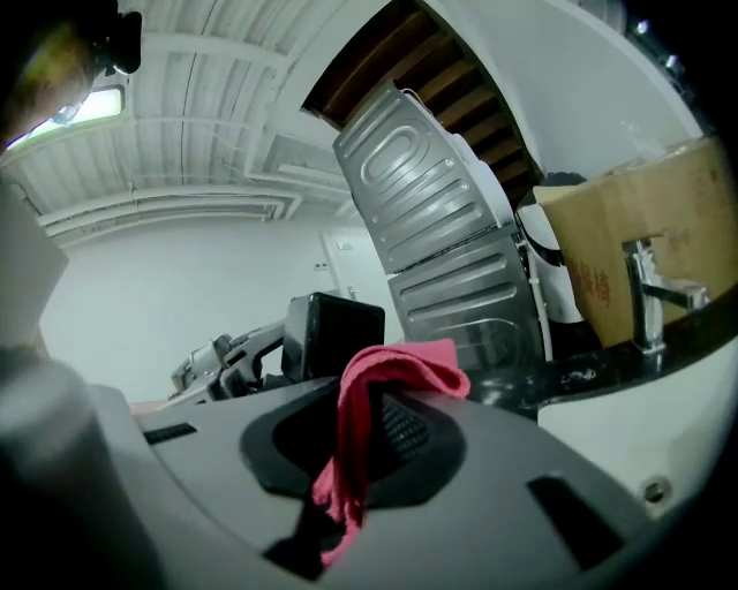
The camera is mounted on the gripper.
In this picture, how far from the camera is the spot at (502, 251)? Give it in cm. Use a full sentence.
The depth of the spot at (502, 251) is 42.7 cm.
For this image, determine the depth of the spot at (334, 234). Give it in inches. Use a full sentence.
The distance from the camera to the spot at (334, 234) is 104.4 in.
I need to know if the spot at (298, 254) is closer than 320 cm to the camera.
Yes.
